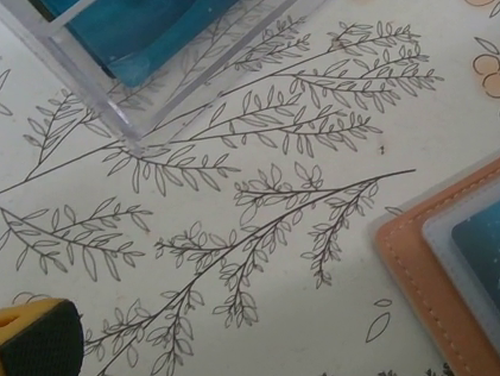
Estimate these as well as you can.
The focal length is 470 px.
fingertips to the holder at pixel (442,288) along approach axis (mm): 25
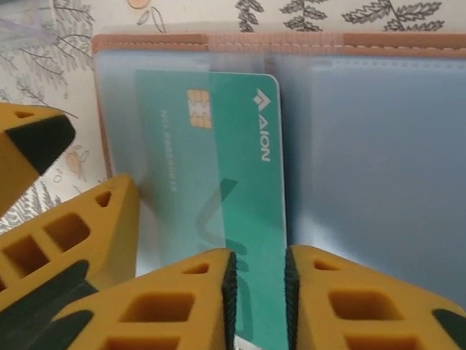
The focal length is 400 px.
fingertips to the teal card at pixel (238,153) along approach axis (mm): 23
